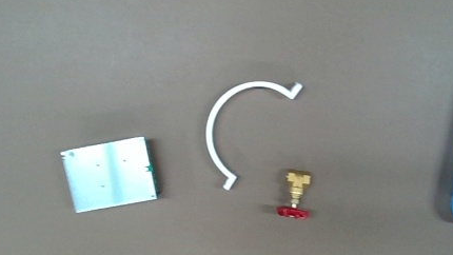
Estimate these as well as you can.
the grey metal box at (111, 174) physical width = 133 mm
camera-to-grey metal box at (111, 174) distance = 627 mm
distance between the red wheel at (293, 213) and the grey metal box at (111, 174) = 286 mm
